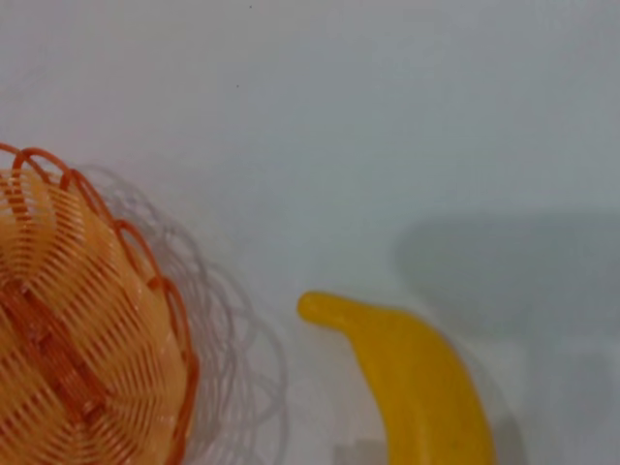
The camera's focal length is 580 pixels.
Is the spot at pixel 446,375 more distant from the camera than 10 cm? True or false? true
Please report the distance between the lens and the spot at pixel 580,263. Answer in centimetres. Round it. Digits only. 24
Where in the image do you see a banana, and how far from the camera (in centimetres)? 426,388, 21 cm
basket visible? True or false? true
